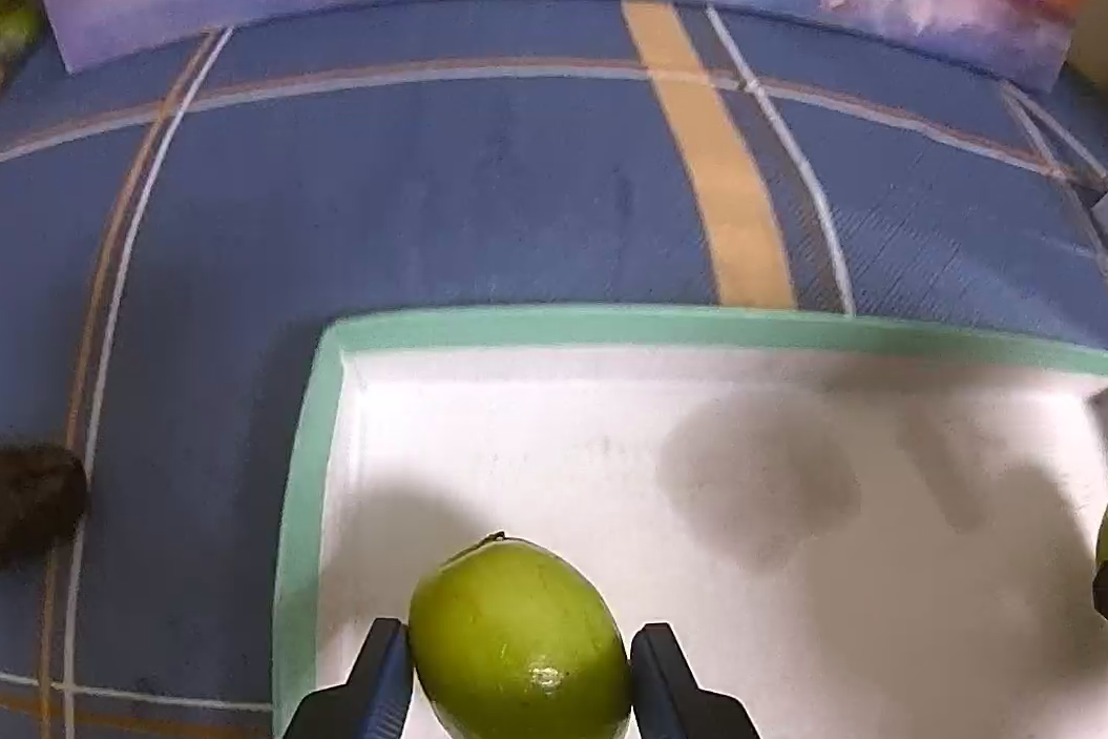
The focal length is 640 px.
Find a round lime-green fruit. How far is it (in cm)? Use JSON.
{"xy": [517, 648], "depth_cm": 10.3}
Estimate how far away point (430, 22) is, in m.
0.24
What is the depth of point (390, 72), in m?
0.22
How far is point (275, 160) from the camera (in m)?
0.20
